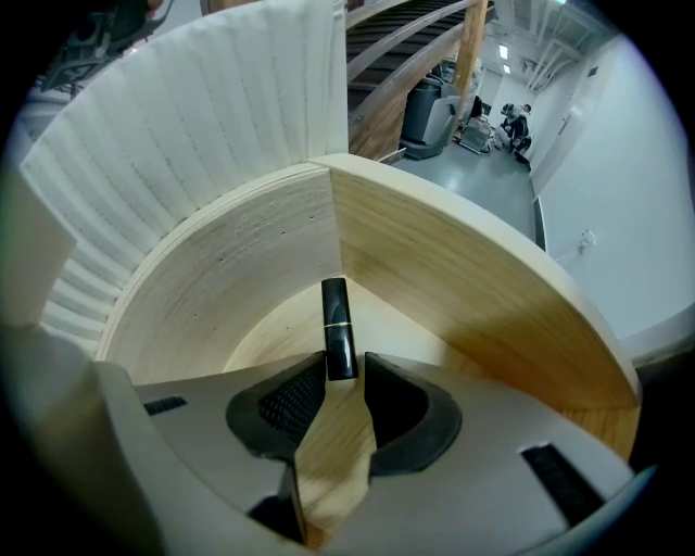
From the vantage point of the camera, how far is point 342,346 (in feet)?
0.351

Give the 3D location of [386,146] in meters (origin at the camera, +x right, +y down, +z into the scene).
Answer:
(0.280, -0.927, 0.997)

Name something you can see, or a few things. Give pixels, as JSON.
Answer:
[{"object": "black lipstick", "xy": [336, 327]}, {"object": "open wooden drawer", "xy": [436, 272]}]

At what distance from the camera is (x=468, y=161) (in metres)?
1.345

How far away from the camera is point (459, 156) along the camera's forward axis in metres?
1.365

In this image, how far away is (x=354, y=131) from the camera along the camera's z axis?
0.706 meters

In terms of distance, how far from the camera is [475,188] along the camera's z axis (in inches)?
43.73

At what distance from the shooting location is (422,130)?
100.2cm

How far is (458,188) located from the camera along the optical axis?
1084 millimetres

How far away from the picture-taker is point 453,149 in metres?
1.441
